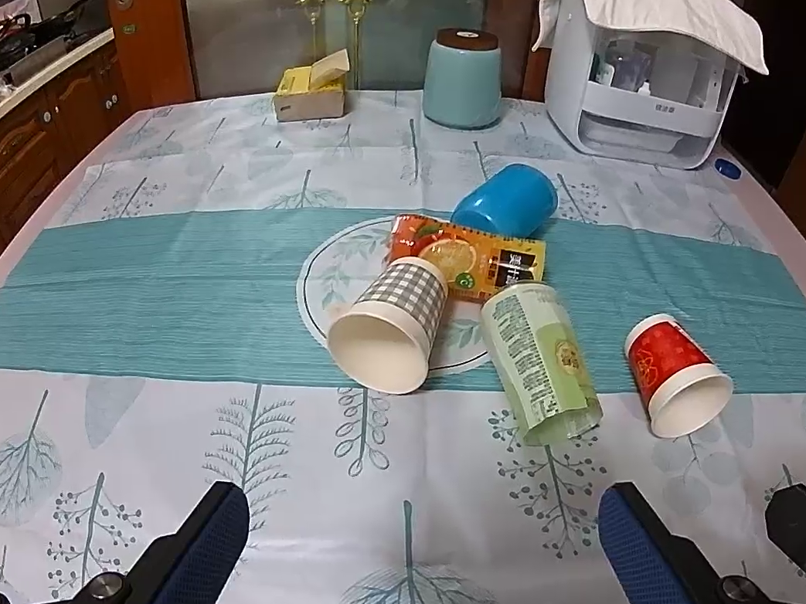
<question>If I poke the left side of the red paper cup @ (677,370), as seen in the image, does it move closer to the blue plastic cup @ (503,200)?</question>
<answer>no</answer>
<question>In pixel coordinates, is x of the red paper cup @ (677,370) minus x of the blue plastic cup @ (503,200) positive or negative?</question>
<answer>positive</answer>
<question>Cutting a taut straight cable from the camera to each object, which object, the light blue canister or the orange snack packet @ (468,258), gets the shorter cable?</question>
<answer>the orange snack packet</answer>
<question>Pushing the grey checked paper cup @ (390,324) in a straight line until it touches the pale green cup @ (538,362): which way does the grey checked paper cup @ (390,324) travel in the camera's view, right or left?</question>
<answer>right</answer>
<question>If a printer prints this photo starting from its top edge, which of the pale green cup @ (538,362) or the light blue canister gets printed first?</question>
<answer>the light blue canister</answer>
